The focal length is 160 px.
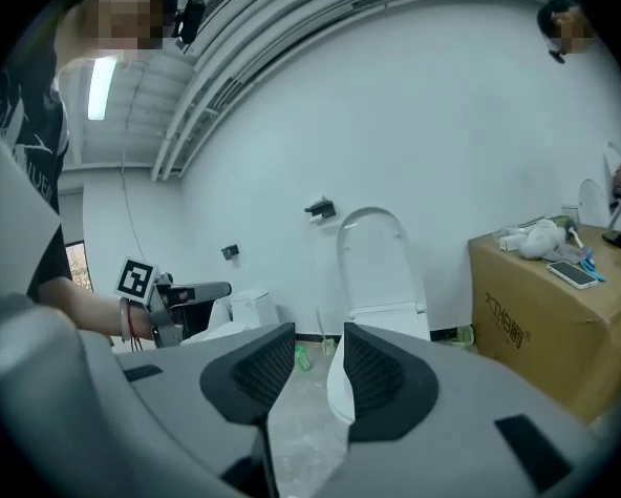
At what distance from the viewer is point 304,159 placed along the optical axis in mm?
1046

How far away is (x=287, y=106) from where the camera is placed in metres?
1.018

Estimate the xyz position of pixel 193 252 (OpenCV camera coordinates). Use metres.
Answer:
(-1.790, 0.064, 2.133)

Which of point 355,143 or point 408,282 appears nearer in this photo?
point 408,282

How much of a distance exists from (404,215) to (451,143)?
0.516 m

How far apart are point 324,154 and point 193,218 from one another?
6.923ft

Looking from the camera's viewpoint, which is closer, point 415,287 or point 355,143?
point 415,287

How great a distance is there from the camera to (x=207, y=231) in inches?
73.72

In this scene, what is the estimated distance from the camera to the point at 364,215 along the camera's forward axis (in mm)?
757

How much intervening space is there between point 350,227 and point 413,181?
0.462 meters

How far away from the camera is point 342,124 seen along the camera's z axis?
2.842 feet

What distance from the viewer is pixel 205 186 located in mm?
1752

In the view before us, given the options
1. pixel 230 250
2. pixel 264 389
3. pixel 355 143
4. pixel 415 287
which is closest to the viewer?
pixel 264 389

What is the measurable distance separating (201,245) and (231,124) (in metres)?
1.598

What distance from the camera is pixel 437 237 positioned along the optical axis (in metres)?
0.741

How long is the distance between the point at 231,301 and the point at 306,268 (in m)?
0.750

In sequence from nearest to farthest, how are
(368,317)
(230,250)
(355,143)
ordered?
(368,317) → (355,143) → (230,250)

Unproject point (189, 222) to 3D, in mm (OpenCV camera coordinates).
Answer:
(-1893, -405, 2129)

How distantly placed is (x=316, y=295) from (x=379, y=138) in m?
1.183

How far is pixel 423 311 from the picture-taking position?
57.7cm

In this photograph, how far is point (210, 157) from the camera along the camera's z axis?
1.616 metres

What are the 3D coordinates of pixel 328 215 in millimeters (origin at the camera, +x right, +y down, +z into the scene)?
(116, -210, 985)
